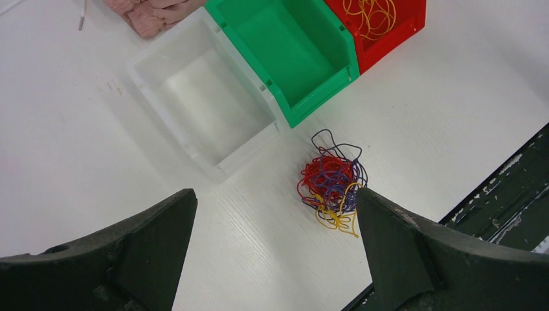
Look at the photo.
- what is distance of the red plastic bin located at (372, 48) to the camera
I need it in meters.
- roughly 0.37 m
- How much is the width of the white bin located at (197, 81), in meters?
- roughly 0.12 m
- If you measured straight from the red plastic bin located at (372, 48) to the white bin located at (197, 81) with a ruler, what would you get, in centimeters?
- roughly 25 cm
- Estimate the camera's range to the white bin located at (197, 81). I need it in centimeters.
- roughly 40 cm
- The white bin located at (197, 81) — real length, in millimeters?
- roughly 179 mm
